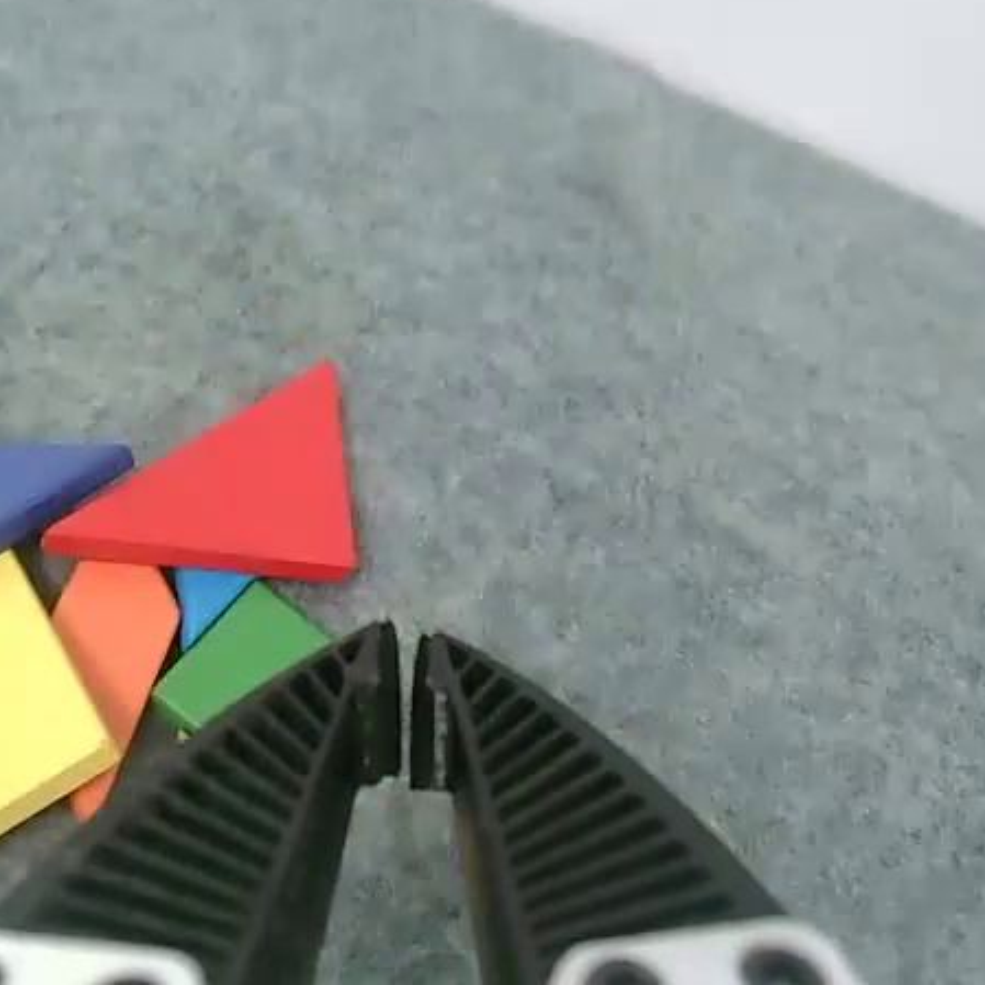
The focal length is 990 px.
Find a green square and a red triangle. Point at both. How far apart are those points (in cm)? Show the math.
Green square: at (259, 635), depth ≈ 22.2 cm
Red triangle: at (251, 496), depth ≈ 23.8 cm
Gap across the image ≈ 3.0 cm
Depth gap = 23.8 - 22.2 = 1.6 cm
Total distance = √(gap across the image² + depth gap²) = √(3.0² + 1.6²) = 3.4 cm
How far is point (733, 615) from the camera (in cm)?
27.9
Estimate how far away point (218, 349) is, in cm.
25.9
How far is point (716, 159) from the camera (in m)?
0.381
